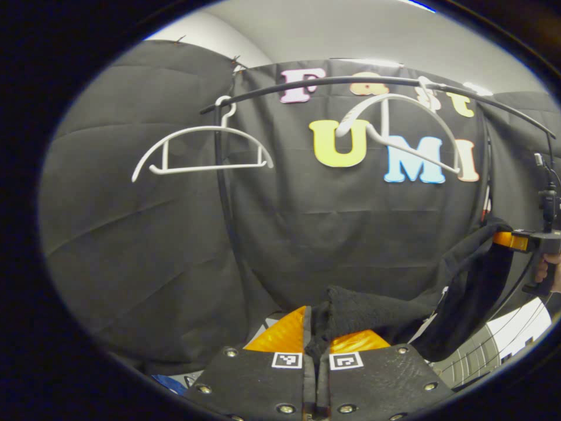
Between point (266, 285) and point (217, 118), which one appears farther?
point (266, 285)

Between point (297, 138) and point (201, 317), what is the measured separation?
1265 mm

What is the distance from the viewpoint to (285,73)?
2.981ft

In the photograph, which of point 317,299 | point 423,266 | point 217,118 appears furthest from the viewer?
point 317,299

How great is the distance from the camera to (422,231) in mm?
869

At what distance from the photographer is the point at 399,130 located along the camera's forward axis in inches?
30.68

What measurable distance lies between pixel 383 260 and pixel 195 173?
3.955ft

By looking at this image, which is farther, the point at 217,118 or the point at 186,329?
the point at 186,329

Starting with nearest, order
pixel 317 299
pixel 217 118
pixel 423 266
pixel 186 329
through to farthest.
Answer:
pixel 217 118 → pixel 186 329 → pixel 423 266 → pixel 317 299

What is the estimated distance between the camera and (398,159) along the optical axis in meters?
0.818

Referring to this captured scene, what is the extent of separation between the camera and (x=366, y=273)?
3.339 ft

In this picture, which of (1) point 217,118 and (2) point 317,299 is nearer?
(1) point 217,118

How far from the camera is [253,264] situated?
3.991 feet

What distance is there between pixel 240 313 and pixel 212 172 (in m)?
1.021

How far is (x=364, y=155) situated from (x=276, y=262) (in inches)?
35.65

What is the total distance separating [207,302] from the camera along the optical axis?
896 millimetres

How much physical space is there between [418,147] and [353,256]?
0.830 metres

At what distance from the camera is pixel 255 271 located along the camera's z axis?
123.3 centimetres

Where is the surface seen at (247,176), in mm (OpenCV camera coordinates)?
(-198, -225, 1071)

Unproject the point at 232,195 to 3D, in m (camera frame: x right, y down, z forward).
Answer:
(-0.296, -0.107, 1.124)

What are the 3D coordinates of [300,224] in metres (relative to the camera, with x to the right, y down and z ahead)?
(0.114, 0.093, 1.055)

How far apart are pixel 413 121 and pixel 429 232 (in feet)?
2.516

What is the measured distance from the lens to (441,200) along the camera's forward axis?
792 mm
